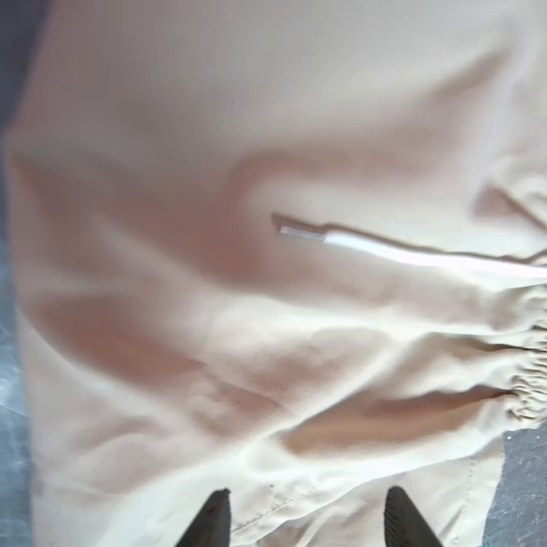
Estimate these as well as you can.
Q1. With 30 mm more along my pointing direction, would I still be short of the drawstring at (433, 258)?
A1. Yes

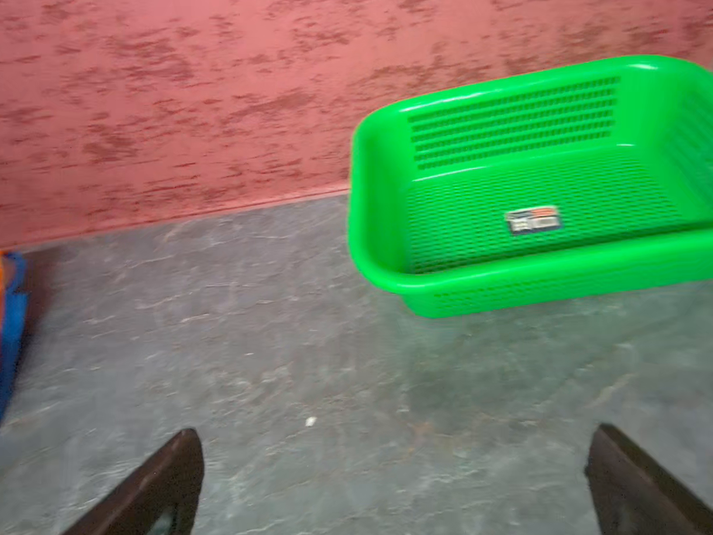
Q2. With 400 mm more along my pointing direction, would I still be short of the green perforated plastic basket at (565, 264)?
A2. No

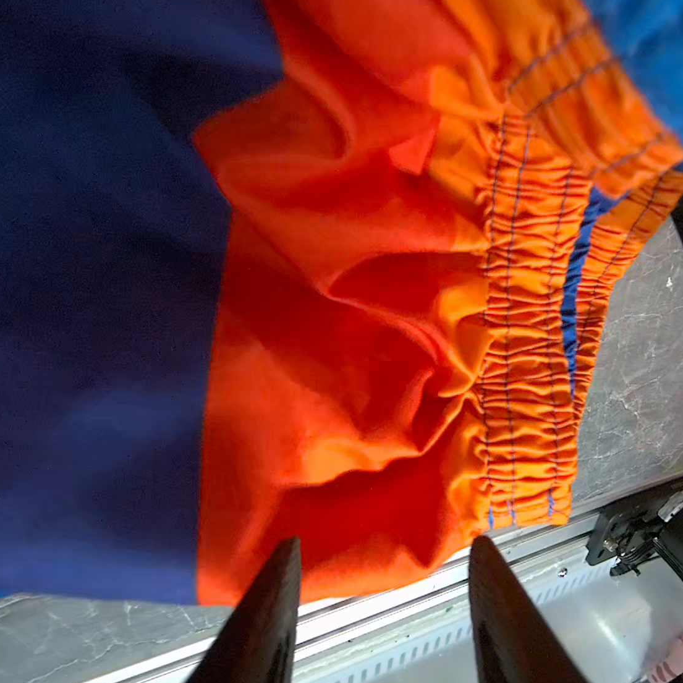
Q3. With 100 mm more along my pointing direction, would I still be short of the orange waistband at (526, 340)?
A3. No

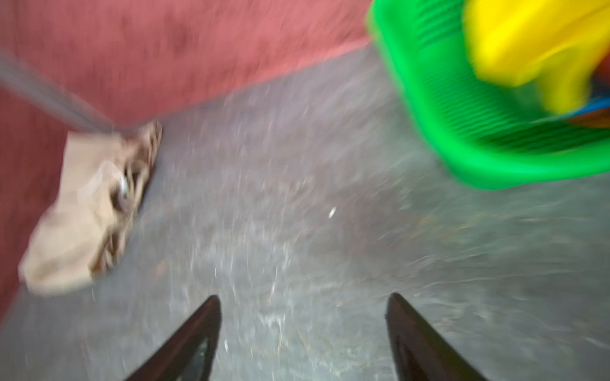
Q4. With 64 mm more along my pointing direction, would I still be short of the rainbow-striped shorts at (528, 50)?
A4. Yes

